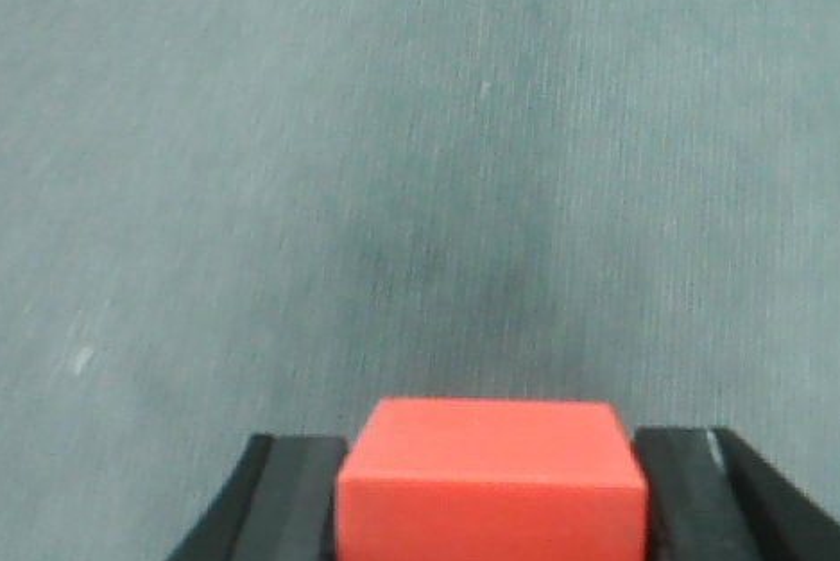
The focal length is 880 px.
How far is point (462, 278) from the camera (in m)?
0.273
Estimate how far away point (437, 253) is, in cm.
27.4
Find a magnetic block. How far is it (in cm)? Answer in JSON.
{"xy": [493, 515], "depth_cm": 9.5}
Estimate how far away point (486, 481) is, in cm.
9.5
